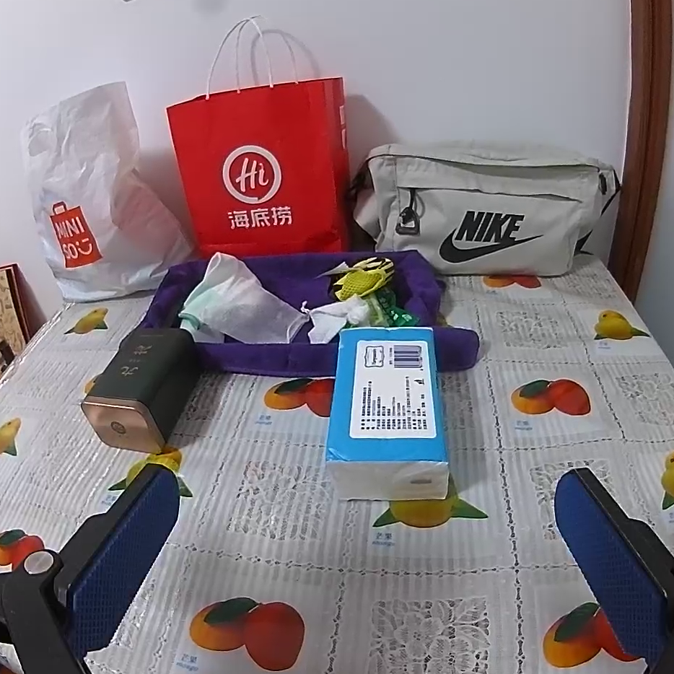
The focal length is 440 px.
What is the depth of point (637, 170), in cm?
61.2
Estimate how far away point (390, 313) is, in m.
0.510
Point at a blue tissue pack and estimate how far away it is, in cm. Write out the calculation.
Location: (384, 431)
Opposite edges: (330, 414), (441, 412)
Span in pixels = √((441 − 330)² + (414 − 412)²) = 111 px
Actual span ≈ 8.6 cm
Depth = focal length × actual span / span in pixels = 440 × 8.6 / 111 = 34.1 cm
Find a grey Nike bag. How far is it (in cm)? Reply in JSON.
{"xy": [476, 207], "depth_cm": 55.9}
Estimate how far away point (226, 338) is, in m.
0.512
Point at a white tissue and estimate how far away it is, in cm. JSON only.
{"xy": [228, 302], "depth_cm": 50.9}
